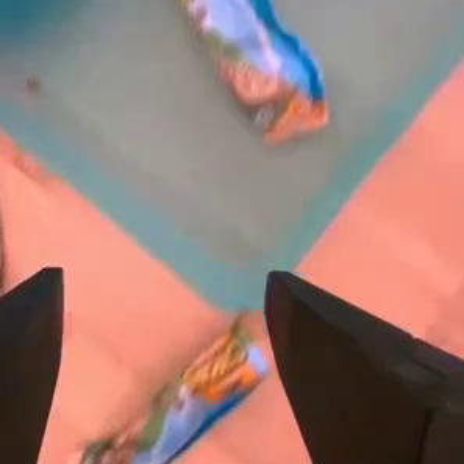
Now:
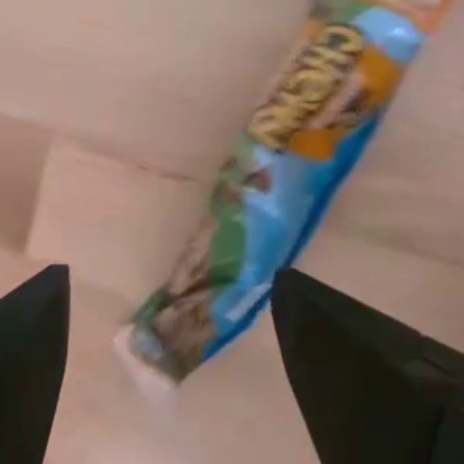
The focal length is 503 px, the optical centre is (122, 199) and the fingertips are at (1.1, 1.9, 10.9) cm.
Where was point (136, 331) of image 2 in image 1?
[85, 458]
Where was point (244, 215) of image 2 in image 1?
[164, 418]
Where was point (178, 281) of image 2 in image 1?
[119, 439]
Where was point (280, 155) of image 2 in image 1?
[192, 395]
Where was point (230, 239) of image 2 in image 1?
[153, 427]
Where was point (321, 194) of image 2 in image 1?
[207, 421]
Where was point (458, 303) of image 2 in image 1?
out of view
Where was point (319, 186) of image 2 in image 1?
[207, 417]
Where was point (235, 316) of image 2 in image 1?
out of view
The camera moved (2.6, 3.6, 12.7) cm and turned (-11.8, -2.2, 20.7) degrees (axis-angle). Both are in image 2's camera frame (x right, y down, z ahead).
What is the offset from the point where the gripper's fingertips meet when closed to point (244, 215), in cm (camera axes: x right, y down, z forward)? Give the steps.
Match in image 1: (164, 418)
Lens distortion: small
With the camera's turn undone = (164, 418) rotated by (11.8, 2.2, -20.7) degrees = (233, 276)
Shift in y = 276 - 215 = 61 px
Pixels from centre = 276 - 199 = 77 px
Depth = (focal length * move down - pixels from centre * move ahead) / shift = (503 * 3.6 - 77 * 12.7) / 61 = (1810.8 - 977.9) / 61 = 832.9 / 61 = 13.7 cm
Right of the camera = (x - centre x) * depth / focal length = (244 - 122) * 13.7 / 503 = 3.3 cm
Down from the camera = (y - centre y) * depth / focal length = (215 - 199) * 13.7 / 503 = 0.4 cm
From the fingertips = (right, down, depth) - fingertips = (3.3, 0.4, 13.7) - (1.1, 1.9, 10.9) = (2.2, -1.5, 2.8) cm
Is that point where the fingertips would close? no
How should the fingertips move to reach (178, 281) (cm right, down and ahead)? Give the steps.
Match in image 1: (119, 439)
Lens distortion: small, but the shift is too small to rely on once the turn is undone
Depth by eye ≈ 14.3 cm
Right of the camera = (x - centre x) * depth / focal length = (178 - 122) * 14.3 / 503 = 1.6 cm
Down from the camera = (y - centre y) * depth / focal length = (281 - 199) * 14.3 / 503 = 2.3 cm
From the fingertips = (right, down, depth) - fingertips = (1.6, 2.3, 14.3) - (1.1, 1.9, 10.9) = (0.5, 0.4, 3.4) cm
Is that point where the fingertips would close? no
